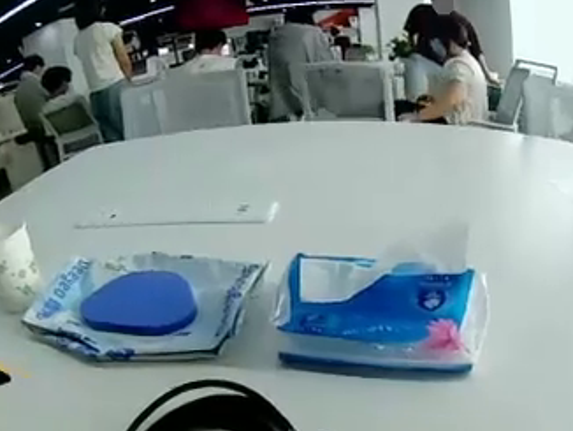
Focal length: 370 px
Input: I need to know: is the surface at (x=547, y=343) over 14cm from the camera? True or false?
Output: true
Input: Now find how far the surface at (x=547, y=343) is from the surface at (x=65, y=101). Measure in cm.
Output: approximately 312.2cm
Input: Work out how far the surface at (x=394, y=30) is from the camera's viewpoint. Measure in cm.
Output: approximately 472.6cm
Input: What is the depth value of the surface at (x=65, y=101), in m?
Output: approximately 2.481m
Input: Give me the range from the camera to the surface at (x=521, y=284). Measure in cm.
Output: approximately 30.9cm
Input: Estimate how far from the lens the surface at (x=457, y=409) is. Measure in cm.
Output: approximately 19.8cm
